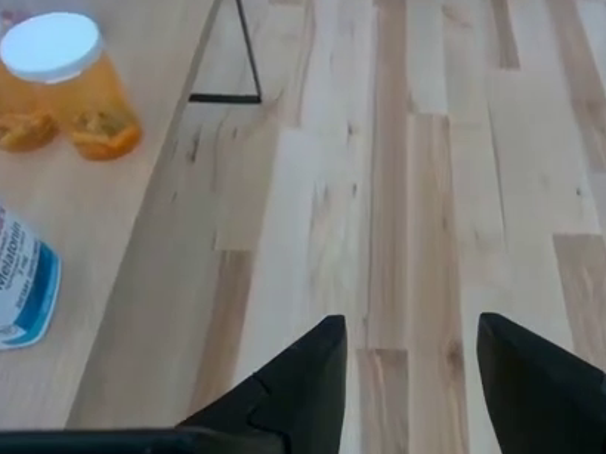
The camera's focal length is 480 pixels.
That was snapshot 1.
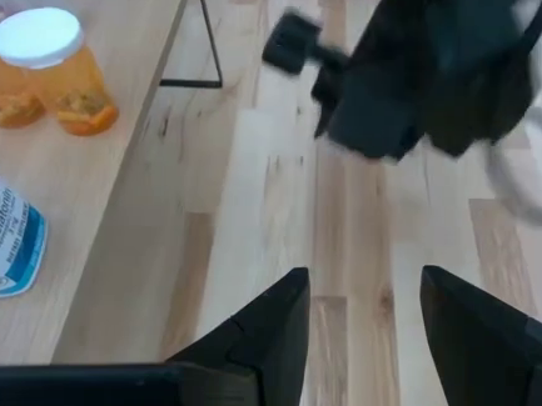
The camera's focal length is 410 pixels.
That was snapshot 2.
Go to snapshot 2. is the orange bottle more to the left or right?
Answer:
left
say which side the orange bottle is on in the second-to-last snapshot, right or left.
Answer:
left
